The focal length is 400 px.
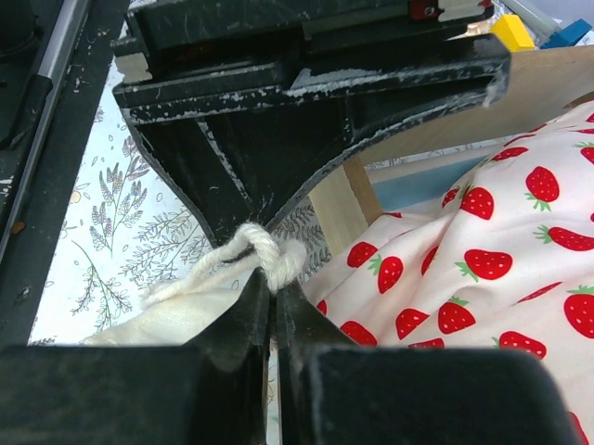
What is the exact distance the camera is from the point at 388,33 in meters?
0.102

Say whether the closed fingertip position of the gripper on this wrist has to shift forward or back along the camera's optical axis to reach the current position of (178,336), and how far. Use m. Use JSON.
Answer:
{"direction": "forward", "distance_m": 0.030}

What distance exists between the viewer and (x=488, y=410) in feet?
0.101

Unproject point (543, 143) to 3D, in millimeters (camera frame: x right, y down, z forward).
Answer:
(126, -41, 212)

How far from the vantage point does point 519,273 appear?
158 millimetres

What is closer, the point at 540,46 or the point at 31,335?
the point at 31,335

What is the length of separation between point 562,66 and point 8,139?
38.5cm

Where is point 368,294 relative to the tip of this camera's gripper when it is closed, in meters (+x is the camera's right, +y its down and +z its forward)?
(0.037, 0.009, 0.013)

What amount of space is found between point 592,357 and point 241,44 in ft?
0.573

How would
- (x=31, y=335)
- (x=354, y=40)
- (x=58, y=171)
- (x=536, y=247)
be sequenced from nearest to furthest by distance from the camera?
(x=354, y=40) < (x=536, y=247) < (x=31, y=335) < (x=58, y=171)

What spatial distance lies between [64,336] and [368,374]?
276mm

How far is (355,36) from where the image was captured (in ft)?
0.342

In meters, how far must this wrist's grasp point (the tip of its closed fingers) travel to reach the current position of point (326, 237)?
0.100

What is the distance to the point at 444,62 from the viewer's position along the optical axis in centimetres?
9.1

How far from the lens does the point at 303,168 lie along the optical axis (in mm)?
128

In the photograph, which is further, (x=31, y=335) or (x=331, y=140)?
(x=31, y=335)

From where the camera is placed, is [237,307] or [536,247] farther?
[536,247]

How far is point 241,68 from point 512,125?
31.6 centimetres

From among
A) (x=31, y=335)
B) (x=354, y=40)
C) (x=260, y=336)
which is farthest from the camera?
(x=31, y=335)

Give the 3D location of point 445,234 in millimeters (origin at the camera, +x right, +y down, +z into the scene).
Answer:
(62, 5, 171)

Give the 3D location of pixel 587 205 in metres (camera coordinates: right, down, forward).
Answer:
(0.128, -0.008, 0.182)

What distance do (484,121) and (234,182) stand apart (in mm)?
249

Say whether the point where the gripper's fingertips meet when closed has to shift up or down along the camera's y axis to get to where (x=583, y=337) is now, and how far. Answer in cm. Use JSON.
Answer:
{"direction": "down", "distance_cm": 2.6}

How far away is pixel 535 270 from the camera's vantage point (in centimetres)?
15.8

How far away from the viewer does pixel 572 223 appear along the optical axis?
0.174 metres

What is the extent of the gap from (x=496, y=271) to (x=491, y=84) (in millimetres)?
91

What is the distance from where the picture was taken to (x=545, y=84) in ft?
0.943
